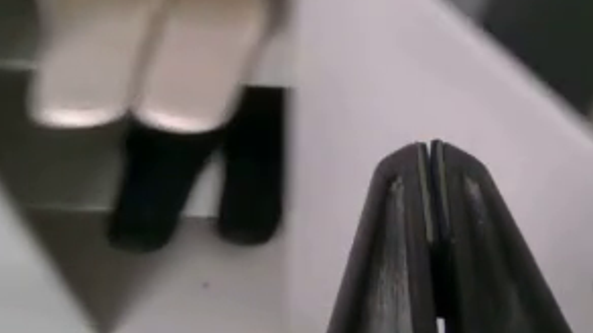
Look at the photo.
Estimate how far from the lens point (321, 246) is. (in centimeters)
63.5 centimeters
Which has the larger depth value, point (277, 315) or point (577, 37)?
Point (277, 315)
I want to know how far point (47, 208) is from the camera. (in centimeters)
80.1 centimeters
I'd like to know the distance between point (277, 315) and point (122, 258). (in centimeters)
24.3 centimeters
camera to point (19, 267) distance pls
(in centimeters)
74.3 centimeters
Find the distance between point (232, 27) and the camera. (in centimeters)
60.5 centimeters
